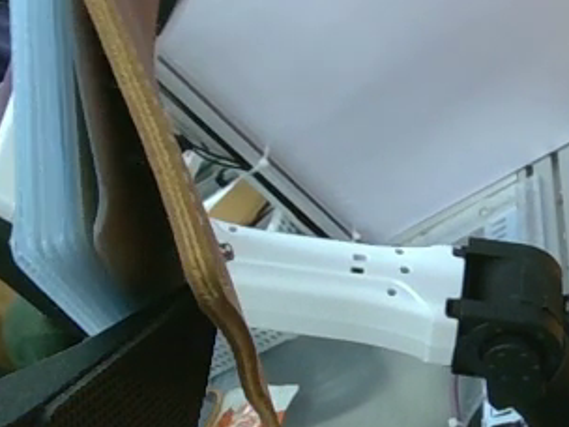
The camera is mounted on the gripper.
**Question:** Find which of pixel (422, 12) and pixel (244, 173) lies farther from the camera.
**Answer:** Pixel (244, 173).

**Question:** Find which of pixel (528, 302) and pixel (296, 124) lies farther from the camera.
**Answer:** Pixel (296, 124).

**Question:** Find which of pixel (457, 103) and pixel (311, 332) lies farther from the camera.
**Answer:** Pixel (457, 103).

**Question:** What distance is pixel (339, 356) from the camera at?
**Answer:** 32.4 inches.

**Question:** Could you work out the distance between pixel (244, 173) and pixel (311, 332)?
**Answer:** 14.3 inches.

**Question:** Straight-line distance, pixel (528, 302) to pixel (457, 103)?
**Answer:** 13.4 inches.

